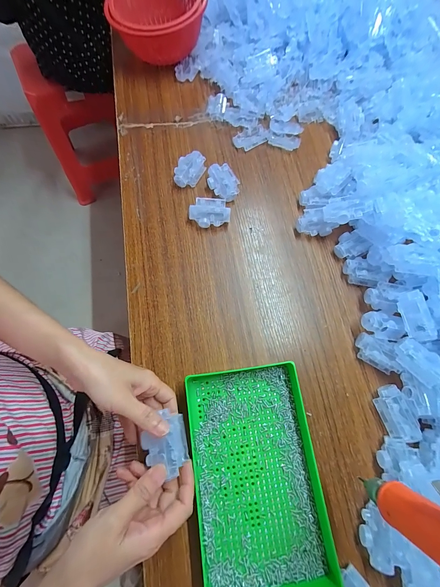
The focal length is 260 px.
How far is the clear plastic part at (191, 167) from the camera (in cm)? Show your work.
Endpoints: (193, 151), (193, 187)
Actual span: about 6.6 cm
Span in the image = 187 - 151 = 36 px
Distance from the camera = focal length * actual span / span in the image = 260 * 6.6 / 36 = 47.7 cm
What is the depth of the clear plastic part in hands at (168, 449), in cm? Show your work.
Endpoints: (159, 411), (169, 480)
Actual span: about 7.9 cm
Span in the image = sqrt((169 - 159)^2 + (480 - 411)^2) = 70 px
Distance from the camera = focal length * actual span / span in the image = 260 * 7.9 / 70 = 29.3 cm
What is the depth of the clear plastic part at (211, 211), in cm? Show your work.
Endpoints: (188, 213), (230, 213)
Actual span: about 7.2 cm
Span in the image = 230 - 188 = 42 px
Distance from the camera = focal length * actual span / span in the image = 260 * 7.2 / 42 = 44.6 cm
